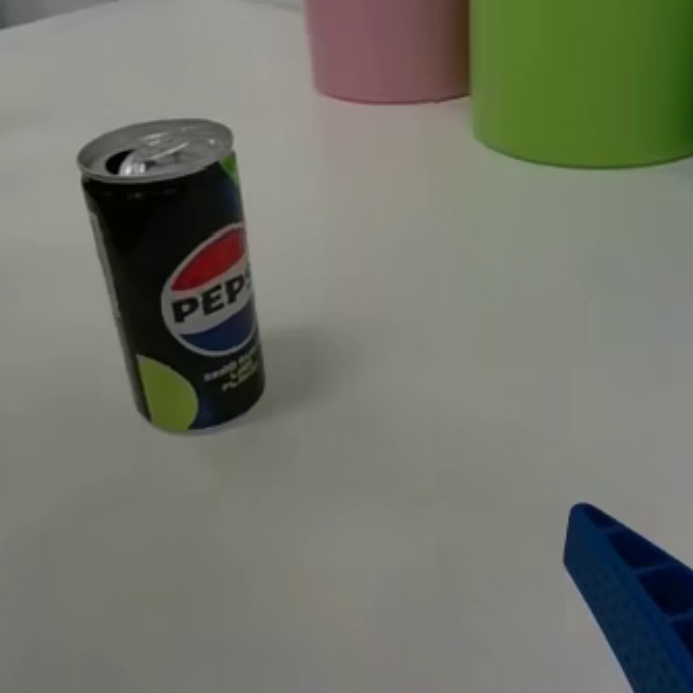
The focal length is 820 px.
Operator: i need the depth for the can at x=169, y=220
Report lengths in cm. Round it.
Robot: ~25 cm
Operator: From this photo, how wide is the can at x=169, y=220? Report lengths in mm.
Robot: ~48 mm
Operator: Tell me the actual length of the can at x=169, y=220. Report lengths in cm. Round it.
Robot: ~11 cm
